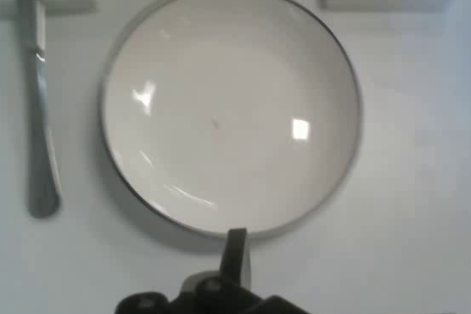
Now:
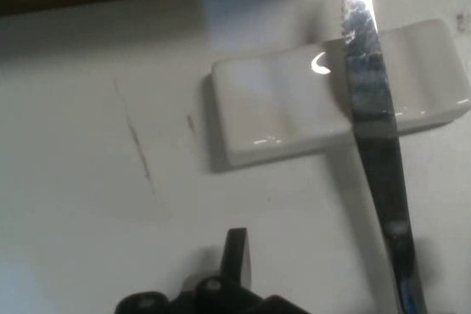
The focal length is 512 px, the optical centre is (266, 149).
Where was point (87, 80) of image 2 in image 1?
out of view
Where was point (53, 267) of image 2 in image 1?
out of view
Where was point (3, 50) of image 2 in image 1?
out of view
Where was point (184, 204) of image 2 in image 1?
out of view
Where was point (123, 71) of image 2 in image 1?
out of view
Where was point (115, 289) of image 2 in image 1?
out of view
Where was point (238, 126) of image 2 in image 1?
out of view
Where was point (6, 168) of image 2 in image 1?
out of view
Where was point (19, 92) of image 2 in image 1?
out of view
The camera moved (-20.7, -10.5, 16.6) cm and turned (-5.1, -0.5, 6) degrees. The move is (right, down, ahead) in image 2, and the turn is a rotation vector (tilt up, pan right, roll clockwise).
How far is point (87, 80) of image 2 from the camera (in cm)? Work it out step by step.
Same point in image 1: out of view, so can't triangulate
Estimated depth ~ 22.1 cm
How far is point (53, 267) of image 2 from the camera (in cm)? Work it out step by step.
Same point in image 1: out of view, so can't triangulate
Estimated depth ~ 20.5 cm
